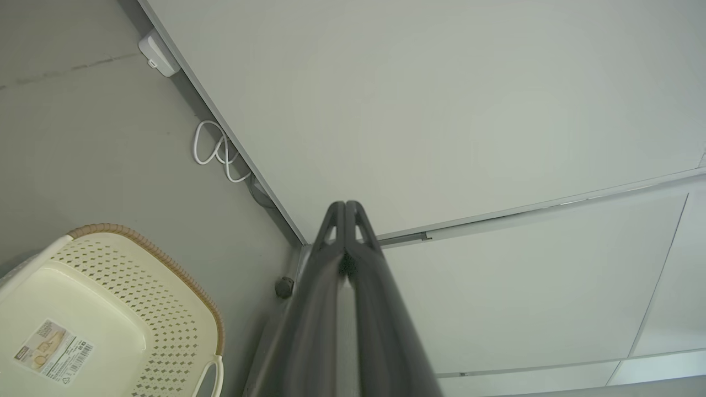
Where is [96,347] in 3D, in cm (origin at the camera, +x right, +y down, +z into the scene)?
(-38.6, 23.3, 37.6)

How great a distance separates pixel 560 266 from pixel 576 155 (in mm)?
435

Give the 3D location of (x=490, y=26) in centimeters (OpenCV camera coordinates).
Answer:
(27.4, -33.1, 52.8)

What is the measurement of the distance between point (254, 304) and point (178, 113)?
53.7 cm

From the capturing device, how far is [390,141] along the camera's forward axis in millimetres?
692

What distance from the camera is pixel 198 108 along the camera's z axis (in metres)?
0.726

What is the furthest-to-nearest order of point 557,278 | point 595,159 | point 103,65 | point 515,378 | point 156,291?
point 515,378
point 557,278
point 595,159
point 103,65
point 156,291

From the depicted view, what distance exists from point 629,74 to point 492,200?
0.415 metres

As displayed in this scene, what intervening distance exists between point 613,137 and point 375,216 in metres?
0.645

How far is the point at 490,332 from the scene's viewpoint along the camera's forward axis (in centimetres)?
116.6

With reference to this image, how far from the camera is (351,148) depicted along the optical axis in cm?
71.1

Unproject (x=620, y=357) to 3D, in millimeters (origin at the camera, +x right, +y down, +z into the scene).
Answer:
(1234, 772, 1164)

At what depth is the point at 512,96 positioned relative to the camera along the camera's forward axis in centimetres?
60.4

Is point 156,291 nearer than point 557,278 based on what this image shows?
Yes

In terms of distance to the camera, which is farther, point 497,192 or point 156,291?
point 497,192

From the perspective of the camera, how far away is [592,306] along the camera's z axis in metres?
1.007

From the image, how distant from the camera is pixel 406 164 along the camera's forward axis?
0.728 meters

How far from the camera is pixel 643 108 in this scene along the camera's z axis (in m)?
0.594

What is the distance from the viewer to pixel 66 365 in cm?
33.9

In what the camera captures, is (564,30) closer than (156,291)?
No

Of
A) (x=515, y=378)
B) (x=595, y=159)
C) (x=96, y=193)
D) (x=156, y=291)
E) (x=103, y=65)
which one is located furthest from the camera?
(x=515, y=378)

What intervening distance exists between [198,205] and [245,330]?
0.336 meters

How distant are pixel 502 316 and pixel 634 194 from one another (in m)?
0.654
